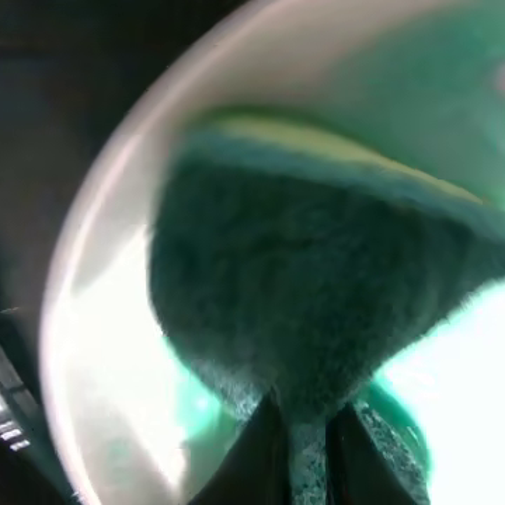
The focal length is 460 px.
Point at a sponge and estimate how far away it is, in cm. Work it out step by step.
Position in the image: (323, 250)
Opposite edges: (275, 394), (381, 156)
Apparent span = √((381 − 275)² + (394 − 156)²) = 261 px
Actual span ≈ 4.9 cm
Depth = focal length × actual span ÷ apparent span = 460 × 4.9 ÷ 261 = 8.6 cm
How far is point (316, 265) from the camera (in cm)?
8.3
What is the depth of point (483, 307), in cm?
10.1
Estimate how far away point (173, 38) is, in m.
0.083
